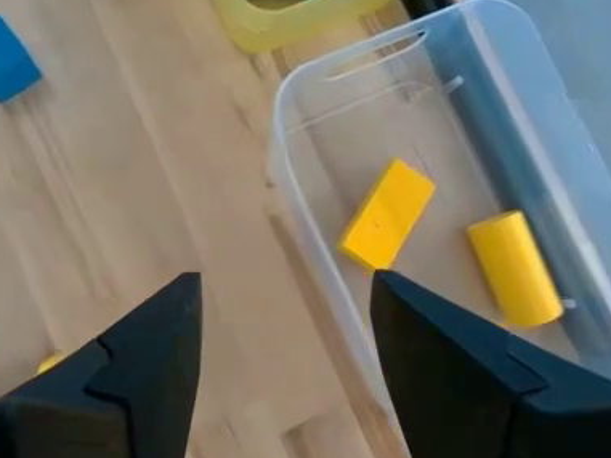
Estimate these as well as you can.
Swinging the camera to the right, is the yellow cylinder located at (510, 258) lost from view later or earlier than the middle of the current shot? Later
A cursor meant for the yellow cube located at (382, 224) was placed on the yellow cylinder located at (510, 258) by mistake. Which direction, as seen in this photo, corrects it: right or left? Left
